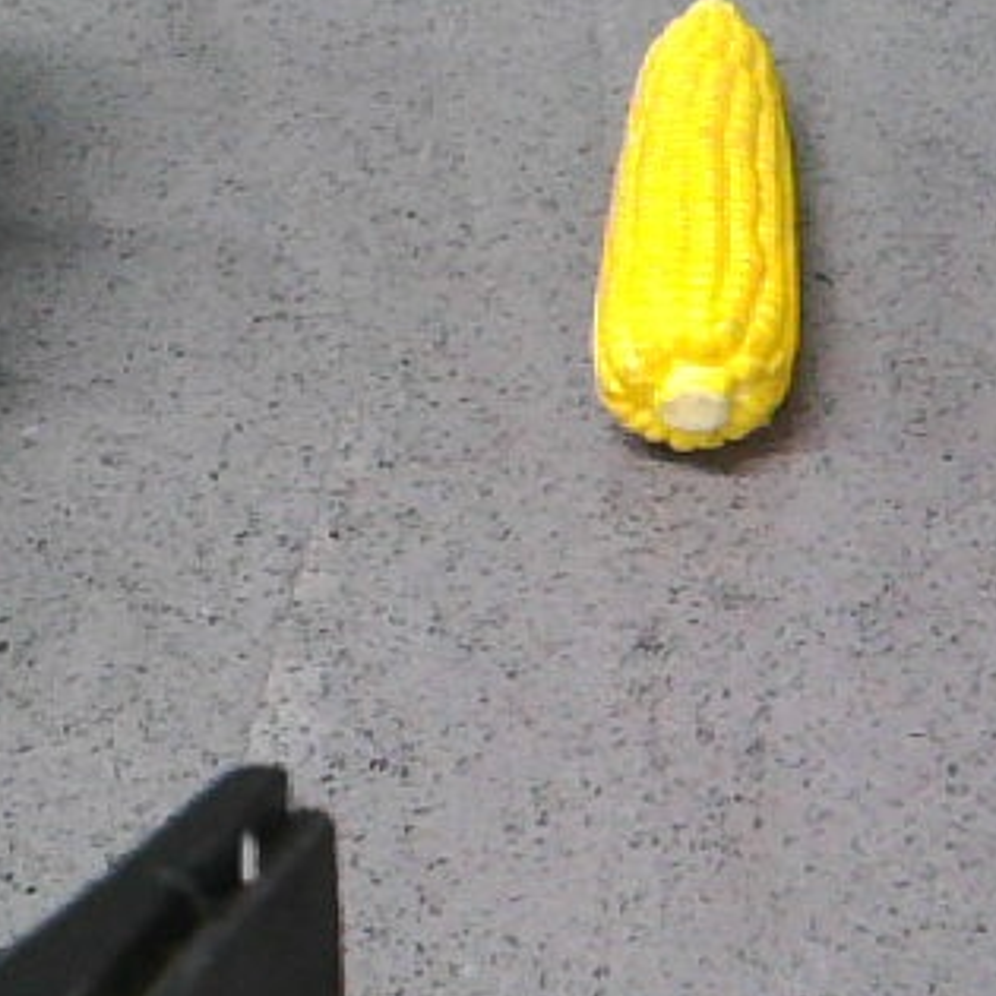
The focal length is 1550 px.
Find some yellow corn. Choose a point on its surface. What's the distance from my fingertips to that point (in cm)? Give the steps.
Where the fingertips would meet: at (753, 865), depth: about 11.7 cm
Yellow corn: at (700, 282), depth: about 36.9 cm
Forward = object depth - fingertip depth = 36.9 - 11.7 = 25.2 cm
Right of the fingertips: about -0.6 cm
Down from the fingertips: about -6.9 cm
Distance = sqrt(forward^2 + right^2 + down^2) = sqrt(25.2^2 + (-0.6)^2 + (-6.9)^2) = 26.1 cm
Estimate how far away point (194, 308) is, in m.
0.43
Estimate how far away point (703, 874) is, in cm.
31.4
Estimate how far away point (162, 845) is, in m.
0.10
